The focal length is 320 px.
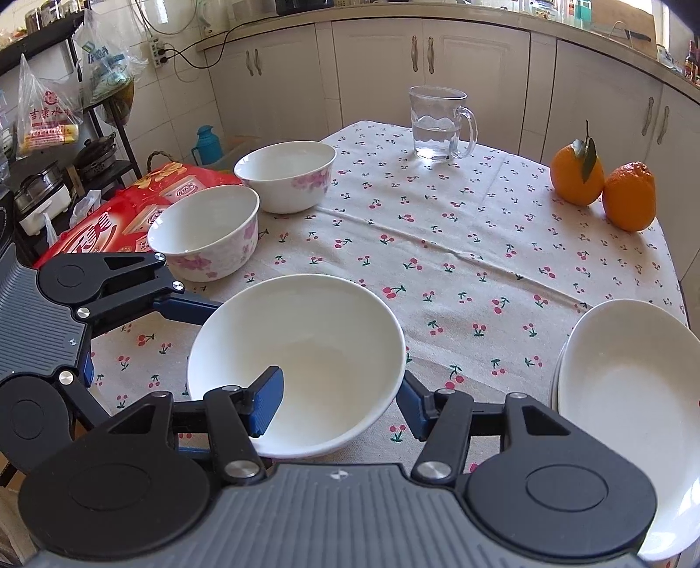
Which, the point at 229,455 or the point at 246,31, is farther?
the point at 246,31

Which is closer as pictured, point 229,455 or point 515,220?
point 229,455

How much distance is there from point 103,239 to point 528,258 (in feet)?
1.919

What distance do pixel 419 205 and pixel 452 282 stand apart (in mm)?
119

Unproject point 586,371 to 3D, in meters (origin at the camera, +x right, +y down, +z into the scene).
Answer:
(0.165, 0.047, 0.167)

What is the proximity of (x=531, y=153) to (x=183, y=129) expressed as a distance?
1657 millimetres

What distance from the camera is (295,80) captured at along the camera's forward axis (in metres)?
1.202

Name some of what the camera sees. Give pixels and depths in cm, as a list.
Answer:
- large plain white bowl (315, 341): 17.8 cm
- red printed box (109, 227): 44.6 cm

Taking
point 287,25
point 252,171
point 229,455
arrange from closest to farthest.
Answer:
point 229,455 < point 252,171 < point 287,25

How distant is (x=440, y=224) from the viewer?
308mm

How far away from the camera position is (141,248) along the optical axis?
14.93 inches

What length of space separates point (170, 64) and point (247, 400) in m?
1.827

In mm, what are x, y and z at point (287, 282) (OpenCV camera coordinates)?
(-28, -9, 176)

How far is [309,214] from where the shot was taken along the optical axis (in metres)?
0.332

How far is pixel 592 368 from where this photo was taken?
16.9 cm

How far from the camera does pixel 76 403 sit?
0.096 m

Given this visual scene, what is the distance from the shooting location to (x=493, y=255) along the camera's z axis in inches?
10.73

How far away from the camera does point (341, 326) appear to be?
17.3cm
